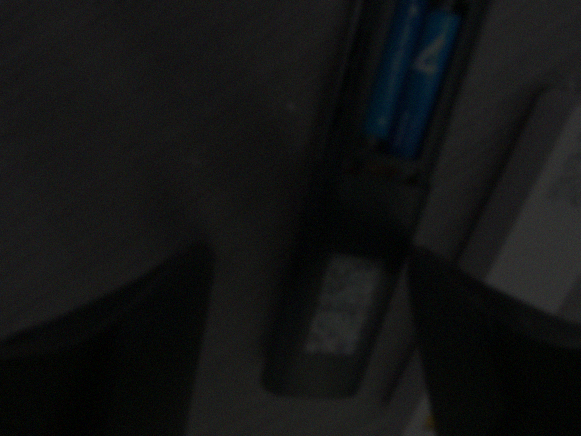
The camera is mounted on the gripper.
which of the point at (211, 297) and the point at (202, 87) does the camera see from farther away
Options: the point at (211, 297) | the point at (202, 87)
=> the point at (211, 297)
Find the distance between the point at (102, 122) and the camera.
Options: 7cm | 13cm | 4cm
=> 13cm
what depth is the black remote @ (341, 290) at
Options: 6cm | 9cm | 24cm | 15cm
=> 15cm
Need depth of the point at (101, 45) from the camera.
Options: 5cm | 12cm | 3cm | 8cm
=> 12cm
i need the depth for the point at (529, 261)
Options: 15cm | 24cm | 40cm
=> 15cm
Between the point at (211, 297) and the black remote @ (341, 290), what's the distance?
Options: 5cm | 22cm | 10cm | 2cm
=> 5cm
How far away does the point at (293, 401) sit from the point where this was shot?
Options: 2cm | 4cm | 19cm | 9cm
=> 19cm
